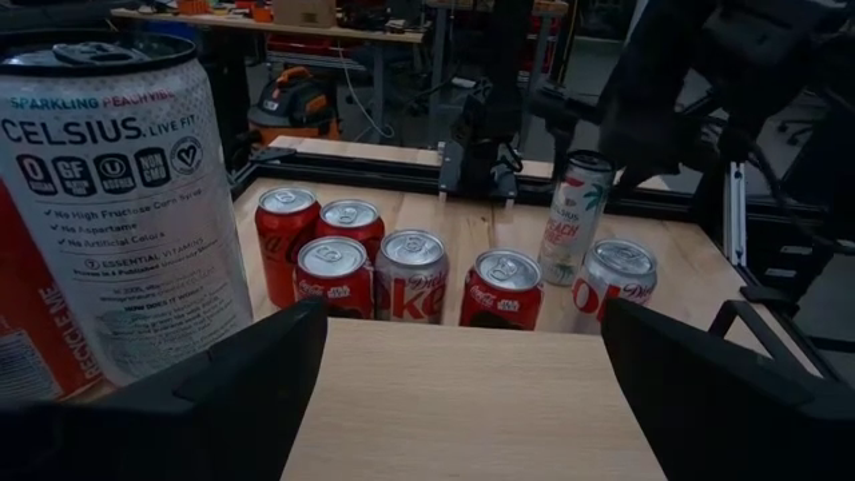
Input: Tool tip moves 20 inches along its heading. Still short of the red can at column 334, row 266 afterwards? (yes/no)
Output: No.
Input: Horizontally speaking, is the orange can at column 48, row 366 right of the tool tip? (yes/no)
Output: No.
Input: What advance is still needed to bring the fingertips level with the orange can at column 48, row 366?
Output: 2.2 inches.
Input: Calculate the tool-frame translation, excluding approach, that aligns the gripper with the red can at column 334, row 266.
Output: Left by 3.4 inches, down by 3.0 inches.
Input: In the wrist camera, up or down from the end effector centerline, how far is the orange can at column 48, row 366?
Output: Down by 2.2 inches.
